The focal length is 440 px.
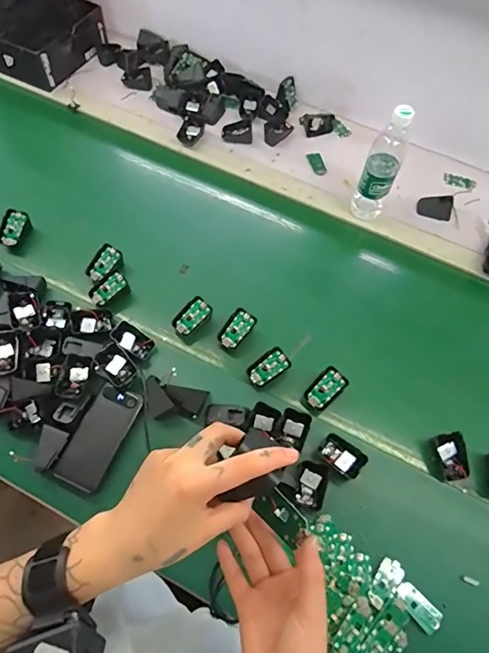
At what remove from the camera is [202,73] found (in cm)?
104.9

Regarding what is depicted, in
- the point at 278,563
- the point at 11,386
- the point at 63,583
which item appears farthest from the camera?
the point at 11,386

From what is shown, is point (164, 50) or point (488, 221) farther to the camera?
point (164, 50)

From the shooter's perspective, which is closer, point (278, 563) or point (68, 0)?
point (278, 563)

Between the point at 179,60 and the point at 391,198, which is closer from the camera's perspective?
the point at 391,198

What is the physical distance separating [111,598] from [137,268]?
0.69 m

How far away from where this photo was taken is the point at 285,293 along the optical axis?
41.38 inches

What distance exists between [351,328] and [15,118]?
0.94 meters

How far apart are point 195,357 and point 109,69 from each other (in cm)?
79.2

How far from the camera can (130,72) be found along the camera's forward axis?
1.06m

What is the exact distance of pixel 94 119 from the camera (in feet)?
3.35

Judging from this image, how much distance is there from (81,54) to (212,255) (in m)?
0.60

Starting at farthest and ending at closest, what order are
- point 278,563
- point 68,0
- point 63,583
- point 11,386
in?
point 68,0 → point 11,386 → point 278,563 → point 63,583

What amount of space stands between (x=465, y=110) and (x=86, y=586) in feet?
3.66

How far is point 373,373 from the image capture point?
3.347ft

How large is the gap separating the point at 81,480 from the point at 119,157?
27.28 inches

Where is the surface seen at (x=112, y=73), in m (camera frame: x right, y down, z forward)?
(-0.319, -0.612, 1.063)

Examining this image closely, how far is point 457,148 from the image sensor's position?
3.339 feet

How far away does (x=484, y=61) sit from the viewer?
35.95 inches

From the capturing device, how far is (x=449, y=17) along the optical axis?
0.89 m

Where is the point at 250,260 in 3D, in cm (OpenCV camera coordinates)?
(1.3, -15.2, 101.4)

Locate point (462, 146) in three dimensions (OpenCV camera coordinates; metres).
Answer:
(0.503, -0.413, 1.012)

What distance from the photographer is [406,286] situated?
3.092 feet
